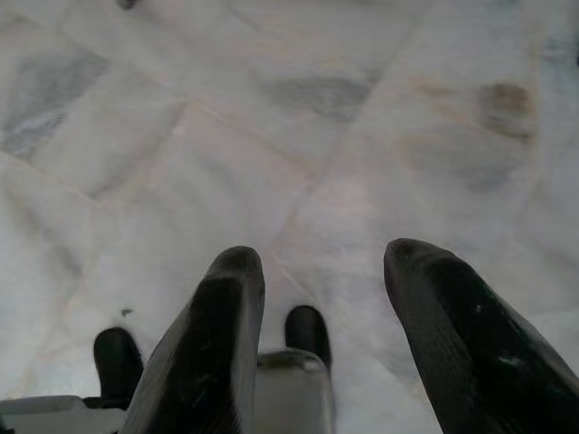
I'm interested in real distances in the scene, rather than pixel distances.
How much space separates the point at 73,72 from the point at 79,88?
0.153 feet

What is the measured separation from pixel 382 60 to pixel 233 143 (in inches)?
12.13

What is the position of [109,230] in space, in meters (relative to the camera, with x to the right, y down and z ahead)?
(-0.316, 0.023, 0.660)

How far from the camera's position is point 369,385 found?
1.946ft

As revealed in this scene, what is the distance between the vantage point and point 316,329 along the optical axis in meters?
0.600

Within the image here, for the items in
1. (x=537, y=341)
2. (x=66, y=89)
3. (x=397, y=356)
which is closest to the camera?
(x=537, y=341)

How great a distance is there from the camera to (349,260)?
625 millimetres

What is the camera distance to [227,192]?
656 millimetres

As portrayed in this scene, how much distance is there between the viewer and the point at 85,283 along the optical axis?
0.648m

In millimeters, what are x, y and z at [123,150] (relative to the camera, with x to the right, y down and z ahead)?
(-301, -122, 683)

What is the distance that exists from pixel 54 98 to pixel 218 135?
345 mm

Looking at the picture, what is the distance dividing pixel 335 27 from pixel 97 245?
0.588 metres

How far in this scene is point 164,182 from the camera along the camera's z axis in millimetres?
666

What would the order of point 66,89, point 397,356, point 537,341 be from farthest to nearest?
point 66,89 > point 397,356 > point 537,341

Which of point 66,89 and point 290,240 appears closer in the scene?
point 290,240

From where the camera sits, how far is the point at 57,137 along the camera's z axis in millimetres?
701

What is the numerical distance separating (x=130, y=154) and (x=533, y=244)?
70.3 centimetres

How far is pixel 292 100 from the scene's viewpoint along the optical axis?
0.675 m

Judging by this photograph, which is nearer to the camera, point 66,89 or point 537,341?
point 537,341

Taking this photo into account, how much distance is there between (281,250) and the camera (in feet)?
2.085

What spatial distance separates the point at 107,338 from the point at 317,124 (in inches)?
19.80

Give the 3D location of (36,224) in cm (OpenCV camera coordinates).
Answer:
(-45.5, 1.3, 67.3)
